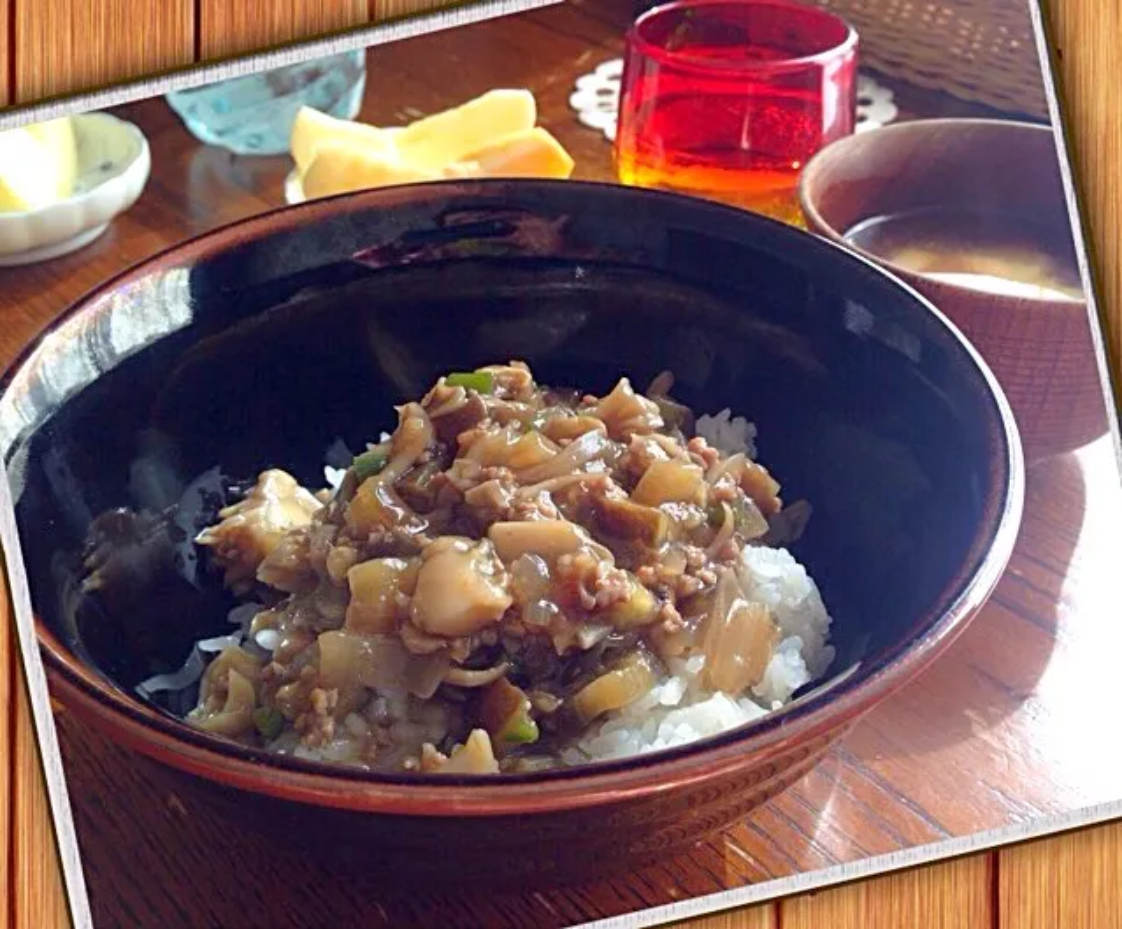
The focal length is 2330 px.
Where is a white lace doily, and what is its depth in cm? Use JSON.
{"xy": [608, 76], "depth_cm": 75.6}
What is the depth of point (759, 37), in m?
0.763
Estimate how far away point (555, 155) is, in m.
0.775
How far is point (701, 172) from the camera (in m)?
0.798
